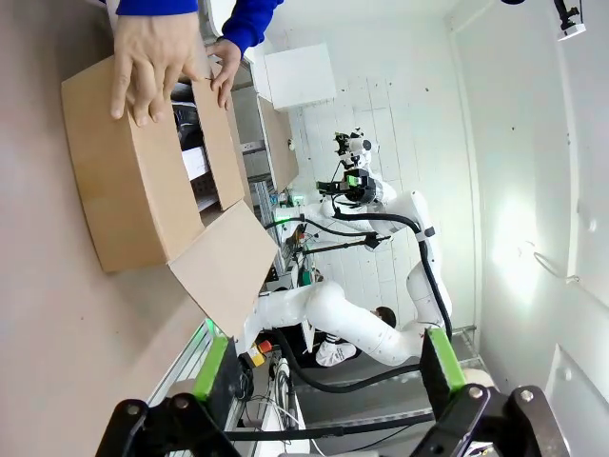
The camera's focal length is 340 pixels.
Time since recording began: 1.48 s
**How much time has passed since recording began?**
1.48 seconds have passed since recording began.

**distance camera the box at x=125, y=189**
It's 34.3 cm away.

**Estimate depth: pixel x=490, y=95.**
The depth is 243.6 cm.

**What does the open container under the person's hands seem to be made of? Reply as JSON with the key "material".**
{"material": "cardboard"}

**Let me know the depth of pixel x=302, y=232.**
I'd estimate 256.3 cm.

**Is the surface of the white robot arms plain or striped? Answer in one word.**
Plain

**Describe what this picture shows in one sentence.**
A person in blue sleeves holds an open brown box on a table, with white robot arms in the background and a black and green gripper at the edge of the view.

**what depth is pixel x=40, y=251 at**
The depth is 28.1 cm.

